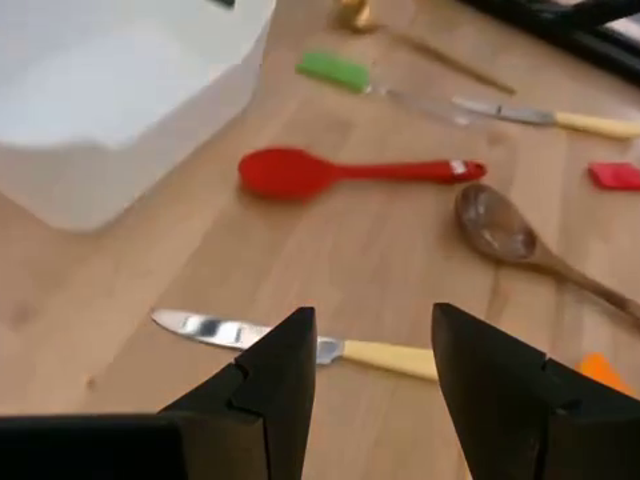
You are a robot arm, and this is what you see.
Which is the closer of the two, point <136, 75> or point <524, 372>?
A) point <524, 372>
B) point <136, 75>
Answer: A
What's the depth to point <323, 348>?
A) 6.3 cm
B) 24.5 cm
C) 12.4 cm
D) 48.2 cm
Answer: B
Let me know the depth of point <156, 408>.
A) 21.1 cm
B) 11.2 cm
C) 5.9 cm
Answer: A
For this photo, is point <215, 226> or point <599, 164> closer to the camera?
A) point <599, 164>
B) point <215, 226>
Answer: B
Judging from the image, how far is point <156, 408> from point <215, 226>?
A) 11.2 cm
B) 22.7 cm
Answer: A
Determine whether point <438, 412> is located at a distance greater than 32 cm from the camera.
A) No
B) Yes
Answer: A
